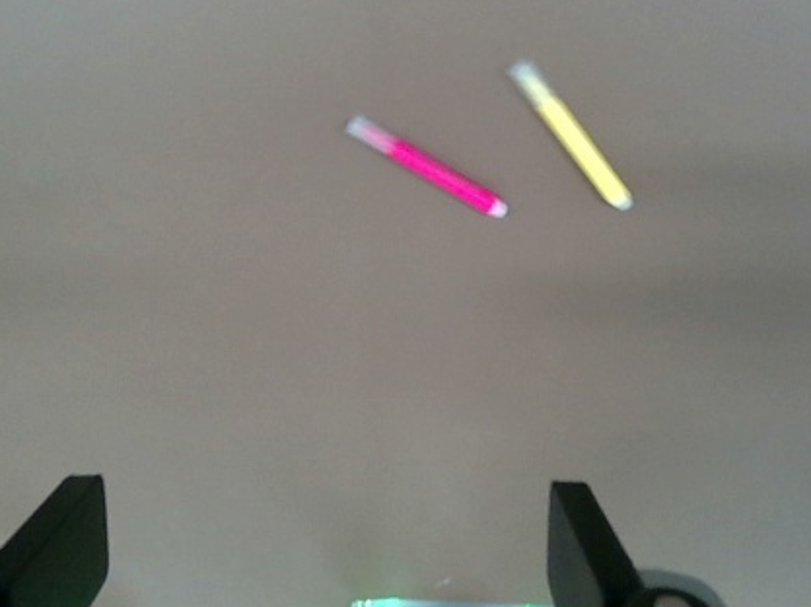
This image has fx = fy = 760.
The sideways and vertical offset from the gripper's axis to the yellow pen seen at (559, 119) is 14.3 centimetres right and 9.1 centimetres up.
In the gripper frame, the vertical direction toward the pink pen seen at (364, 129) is up.
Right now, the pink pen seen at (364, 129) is 42.6 centimetres from the gripper tips.
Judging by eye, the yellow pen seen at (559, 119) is 55.3 centimetres from the camera.
